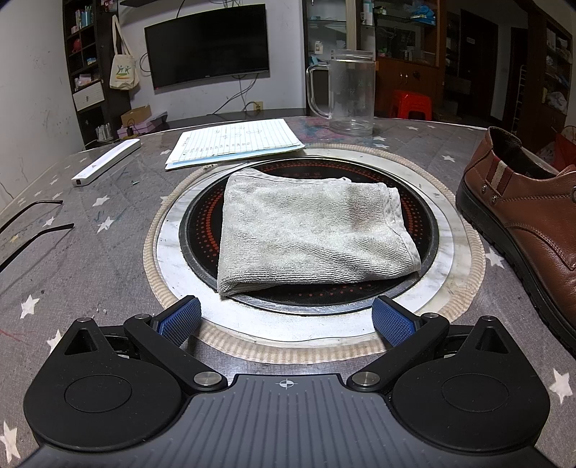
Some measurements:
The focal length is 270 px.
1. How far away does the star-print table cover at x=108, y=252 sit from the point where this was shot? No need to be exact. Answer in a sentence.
The star-print table cover at x=108, y=252 appears at a camera distance of 21 centimetres.
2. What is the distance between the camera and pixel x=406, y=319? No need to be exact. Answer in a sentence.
Relative to the camera, pixel x=406, y=319 sits at a depth of 10 centimetres.
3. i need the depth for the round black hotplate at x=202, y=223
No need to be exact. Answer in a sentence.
Along the camera's viewing axis, the round black hotplate at x=202, y=223 is 24 centimetres out.
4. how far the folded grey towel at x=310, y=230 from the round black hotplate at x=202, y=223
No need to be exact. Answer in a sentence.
Going straight from the folded grey towel at x=310, y=230 to the round black hotplate at x=202, y=223 covers 10 centimetres.
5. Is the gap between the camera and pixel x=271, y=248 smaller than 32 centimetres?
yes
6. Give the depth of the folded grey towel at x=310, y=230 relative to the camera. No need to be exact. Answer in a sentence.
From the lens, the folded grey towel at x=310, y=230 is about 21 centimetres away.
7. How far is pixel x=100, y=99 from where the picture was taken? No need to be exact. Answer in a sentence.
The camera depth at pixel x=100, y=99 is 168 centimetres.
